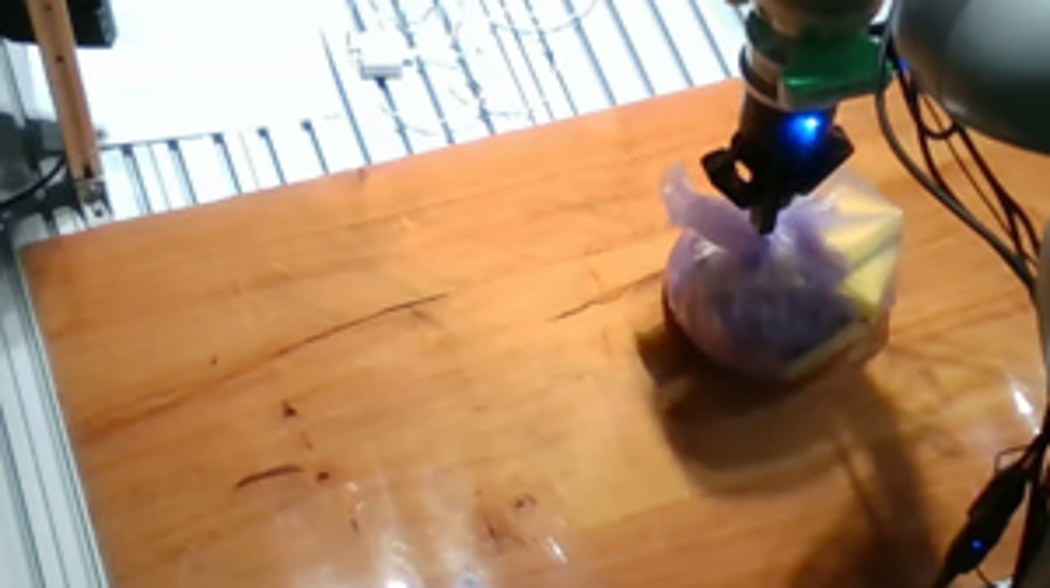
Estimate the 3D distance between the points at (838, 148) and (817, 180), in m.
0.032
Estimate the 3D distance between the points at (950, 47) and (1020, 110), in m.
0.054
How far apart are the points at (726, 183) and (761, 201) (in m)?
0.047
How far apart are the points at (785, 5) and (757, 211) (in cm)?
24.7
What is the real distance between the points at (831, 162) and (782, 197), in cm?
5.1
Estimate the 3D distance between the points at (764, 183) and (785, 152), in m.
0.031
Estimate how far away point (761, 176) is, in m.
1.289
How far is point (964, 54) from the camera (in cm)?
88.8
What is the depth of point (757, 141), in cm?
124.6
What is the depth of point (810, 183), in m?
1.306
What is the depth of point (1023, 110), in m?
0.883
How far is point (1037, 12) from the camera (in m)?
0.860
